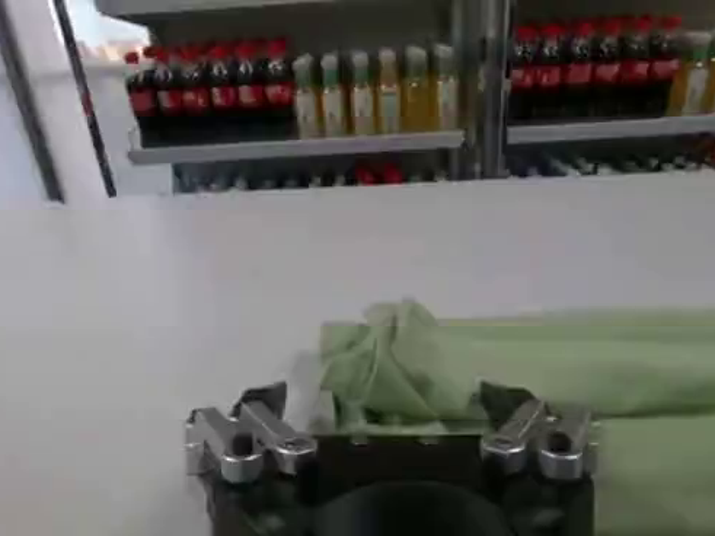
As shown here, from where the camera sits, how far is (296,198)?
56.0 cm

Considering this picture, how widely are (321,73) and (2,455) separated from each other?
1187mm

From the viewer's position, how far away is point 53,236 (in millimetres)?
501

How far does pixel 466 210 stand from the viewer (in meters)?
0.499

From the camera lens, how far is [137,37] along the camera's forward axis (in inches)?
62.28

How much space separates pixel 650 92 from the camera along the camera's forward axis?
4.063 feet

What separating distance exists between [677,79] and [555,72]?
1.042ft

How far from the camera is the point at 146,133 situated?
1.292m

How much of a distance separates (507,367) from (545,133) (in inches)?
46.11

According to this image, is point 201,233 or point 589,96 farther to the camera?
point 589,96

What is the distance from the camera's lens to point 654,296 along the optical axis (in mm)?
322

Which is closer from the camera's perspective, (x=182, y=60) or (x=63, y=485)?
(x=63, y=485)

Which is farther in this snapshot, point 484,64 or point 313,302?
point 484,64

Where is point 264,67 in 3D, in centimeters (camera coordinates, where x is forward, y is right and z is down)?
(122.3, -23.6, -50.8)

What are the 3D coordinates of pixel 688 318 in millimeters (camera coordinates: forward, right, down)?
(290, 201, 31)

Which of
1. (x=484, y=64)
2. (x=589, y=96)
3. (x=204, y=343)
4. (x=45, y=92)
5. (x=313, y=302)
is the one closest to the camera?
(x=204, y=343)

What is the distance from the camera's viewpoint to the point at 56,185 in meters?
1.966

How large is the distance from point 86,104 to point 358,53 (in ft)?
2.250

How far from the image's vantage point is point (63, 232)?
513 millimetres

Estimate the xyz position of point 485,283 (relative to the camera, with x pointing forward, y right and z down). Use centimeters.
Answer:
(35.4, 9.4, 1.1)

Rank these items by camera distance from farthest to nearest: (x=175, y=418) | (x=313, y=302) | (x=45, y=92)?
(x=45, y=92)
(x=313, y=302)
(x=175, y=418)

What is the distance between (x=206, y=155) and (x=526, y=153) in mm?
944

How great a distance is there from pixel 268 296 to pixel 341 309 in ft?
0.195
